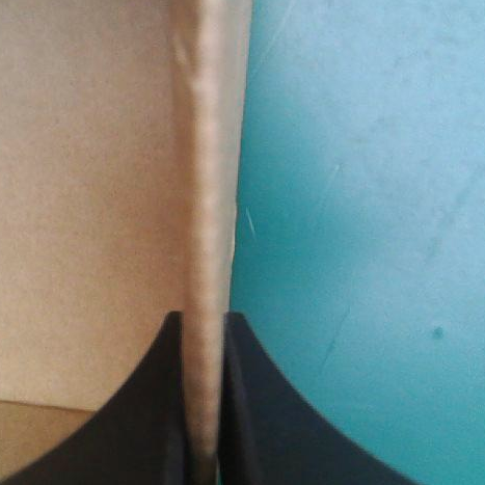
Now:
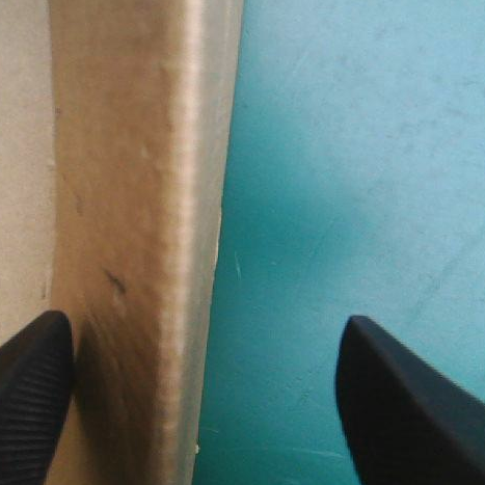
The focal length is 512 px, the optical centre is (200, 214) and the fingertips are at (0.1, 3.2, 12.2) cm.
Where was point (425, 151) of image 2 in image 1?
[422, 82]
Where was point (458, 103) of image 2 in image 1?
[448, 29]
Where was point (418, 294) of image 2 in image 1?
[432, 229]
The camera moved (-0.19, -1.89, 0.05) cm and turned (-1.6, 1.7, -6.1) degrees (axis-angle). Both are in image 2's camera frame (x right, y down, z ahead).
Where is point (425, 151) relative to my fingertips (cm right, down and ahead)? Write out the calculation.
In image 1: (422, 82)
Lens distortion: small
Without the rotation = (422, 82) rotated by (1.6, -1.7, 6.1) degrees = (419, 92)
Disparity in y = 92 - 151 = -59 px
Pixels from centre = 92 - 214 = -122 px
Depth = (focal length × move down - pixels from centre × move ahead) / disparity = (512 × (-1.89) - (-122) × 0.05) / (-59) = (-967.68 - (-6.1)) / (-59) = -961.58 / (-59) = 16.3 cm
Right of the camera = (x - centre x) × depth / focal length = (425 - 200) × 16.3 / 512 = 7.2 cm
Down from the camera = (y - centre y) × depth / focal length = (151 - 214) × 16.3 / 512 = -2.0 cm
Offset = (right, down, depth) - fingertips = (7.2, -2.0, 16.3) - (0.1, 3.2, 12.2) = (7.1, -5.2, 4.1) cm
Between the fingers? no
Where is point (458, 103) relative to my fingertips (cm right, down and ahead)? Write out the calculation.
In image 1: (448, 29)
Lens distortion: small
Without the rotation = (448, 29) rotated by (1.6, -1.7, 6.1) degrees = (451, 42)
Disparity in y = 42 - 103 = -61 px
Pixels from centre = 42 - 214 = -172 px
Depth = (focal length × move down - pixels from centre × move ahead) / disparity = (512 × (-1.89) - (-172) × 0.05) / (-61) = (-967.68 - (-8.6)) / (-61) = -959.08 / (-61) = 15.7 cm
Right of the camera = (x - centre x) × depth / focal length = (458 - 200) × 15.7 / 512 = 7.9 cm
Down from the camera = (y - centre y) × depth / focal length = (103 - 214) × 15.7 / 512 = -3.4 cm
Offset = (right, down, depth) - fingertips = (7.9, -3.4, 15.7) - (0.1, 3.2, 12.2) = (7.8, -6.6, 3.5) cm
Between the fingers? no
